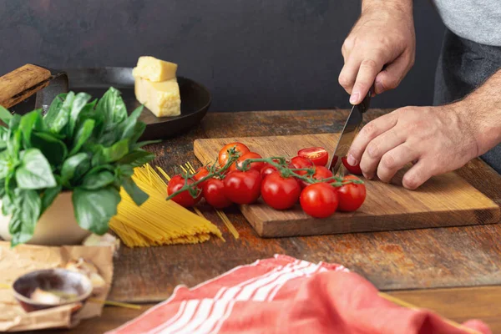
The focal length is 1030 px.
Query: What depth does the camera see the bundle of spaghetti at?
Result: Roughly 1.32 meters.
Query: What depth does the camera see the parmesan cheese wedge near (159,96) at?
Result: Roughly 1.67 meters.
Query: What depth does the camera see the black frying pan at?
Result: Roughly 1.88 meters.
